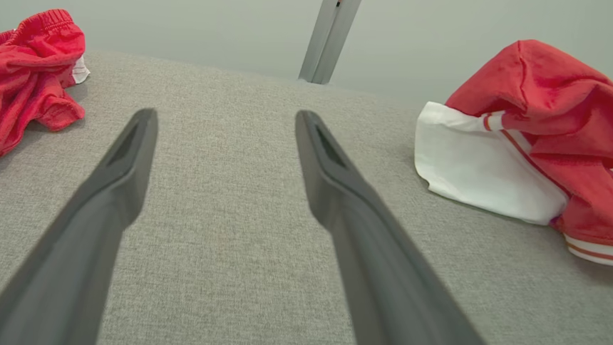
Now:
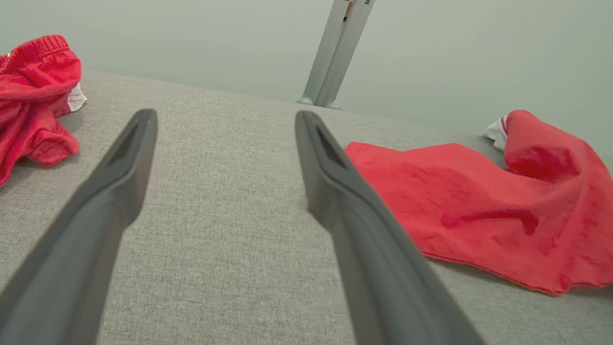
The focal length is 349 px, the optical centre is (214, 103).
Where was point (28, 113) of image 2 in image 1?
[36, 81]
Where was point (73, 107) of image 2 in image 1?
[77, 79]
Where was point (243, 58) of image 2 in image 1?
[240, 40]
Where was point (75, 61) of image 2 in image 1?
[79, 34]
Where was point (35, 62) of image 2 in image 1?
[41, 35]
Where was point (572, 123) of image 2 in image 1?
hidden
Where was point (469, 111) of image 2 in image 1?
hidden
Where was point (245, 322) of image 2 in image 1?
[240, 261]
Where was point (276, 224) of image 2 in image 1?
[269, 181]
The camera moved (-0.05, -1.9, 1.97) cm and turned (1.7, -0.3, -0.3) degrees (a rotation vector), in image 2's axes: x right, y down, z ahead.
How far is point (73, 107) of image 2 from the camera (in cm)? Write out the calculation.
In image 1: (77, 79)
Lens distortion: small
With the camera's turn undone = (77, 79) rotated by (-1.7, 0.3, 0.3) degrees = (79, 89)
Shift in y = 89 - 107 = -18 px
Pixels from centre = 89 - 103 = -14 px
Depth = (focal length × move down - pixels from centre × move ahead) / shift = (349 × (-1.9) - (-14) × 1.97) / (-18) = (-663.1 - (-27.58)) / (-18) = -635.52 / (-18) = 35.3 cm
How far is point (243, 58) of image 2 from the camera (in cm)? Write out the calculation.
In image 1: (240, 40)
Lens distortion: small
With the camera's turn undone = (240, 40) rotated by (-1.7, 0.3, 0.3) degrees = (242, 51)
Shift in y = 51 - 58 = -7 px, too small to triangulate
Depth by eye ≈ 74.7 cm
